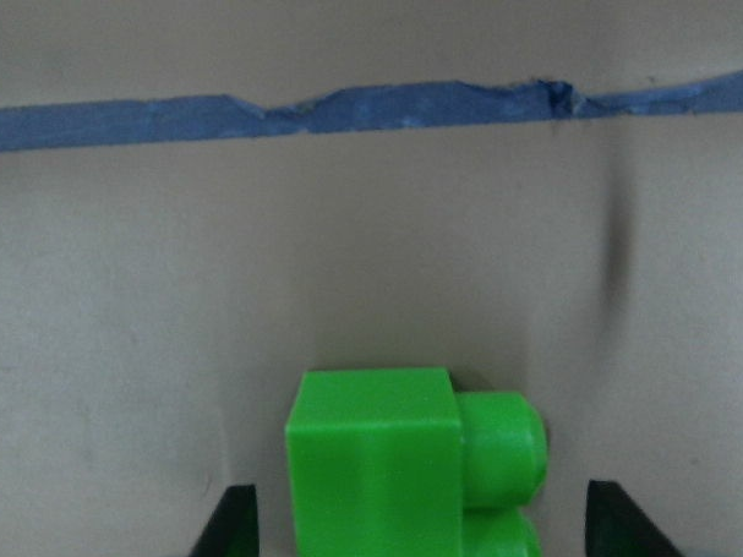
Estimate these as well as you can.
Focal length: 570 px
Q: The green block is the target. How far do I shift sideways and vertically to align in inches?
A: 0.3 inches left and 1.0 inches up
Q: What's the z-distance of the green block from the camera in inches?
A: approx. 4.8 inches
